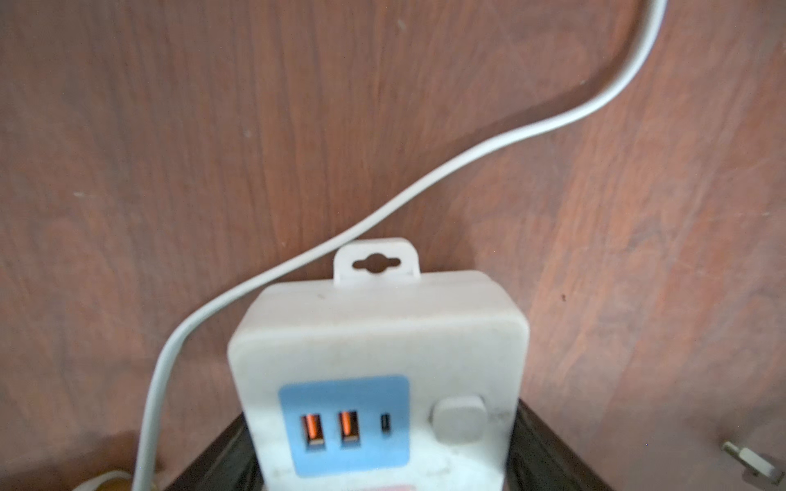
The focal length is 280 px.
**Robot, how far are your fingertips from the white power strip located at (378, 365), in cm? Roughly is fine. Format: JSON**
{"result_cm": 3}

